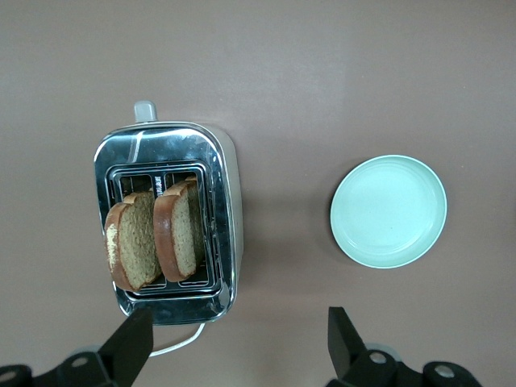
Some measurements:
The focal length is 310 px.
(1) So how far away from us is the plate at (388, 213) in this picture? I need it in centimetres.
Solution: 54.5 cm
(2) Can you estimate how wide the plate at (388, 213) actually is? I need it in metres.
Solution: 0.198 m
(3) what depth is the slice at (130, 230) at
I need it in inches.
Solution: 13.4 in
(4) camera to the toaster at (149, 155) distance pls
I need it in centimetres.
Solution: 34.5 cm
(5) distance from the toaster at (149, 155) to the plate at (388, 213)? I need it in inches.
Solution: 16.0 in
